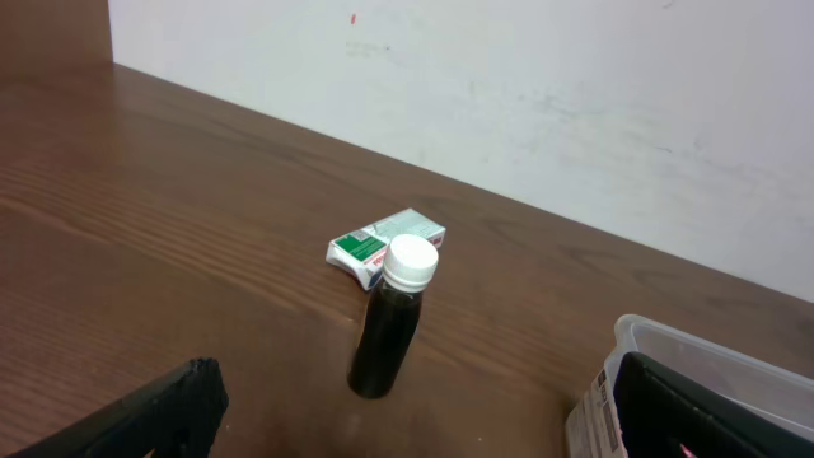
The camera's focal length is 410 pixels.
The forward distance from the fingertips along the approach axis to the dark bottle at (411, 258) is 0.129 m.
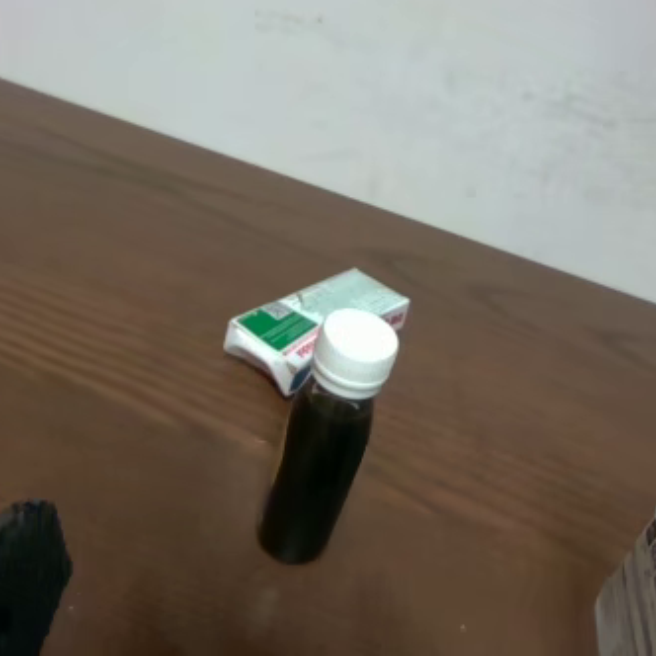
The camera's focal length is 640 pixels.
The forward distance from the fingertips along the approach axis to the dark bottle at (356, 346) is 0.129 m.
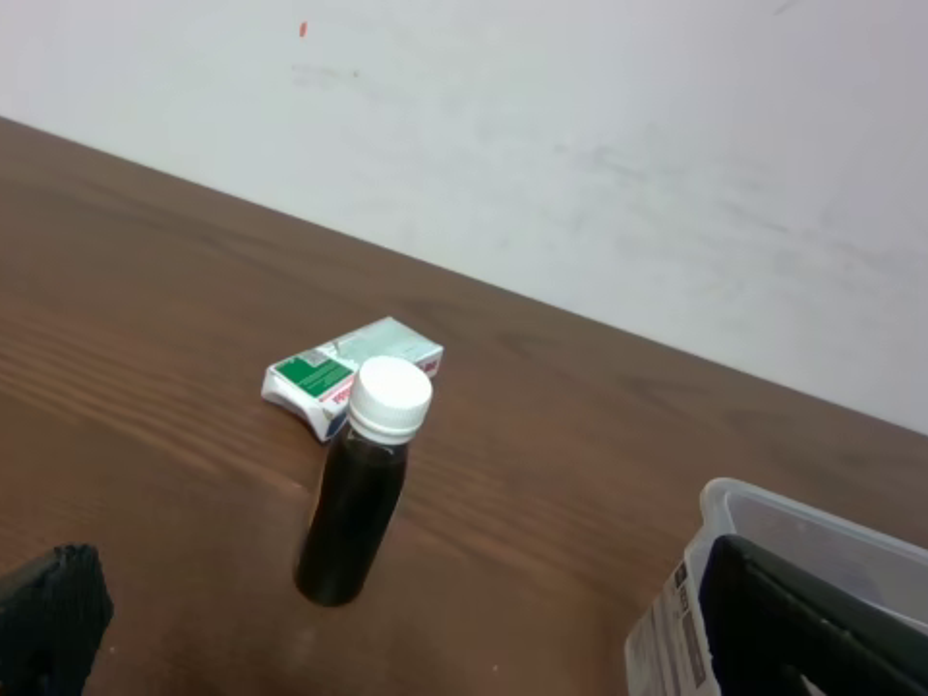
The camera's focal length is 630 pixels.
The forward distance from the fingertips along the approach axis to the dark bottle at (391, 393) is 0.129 m.
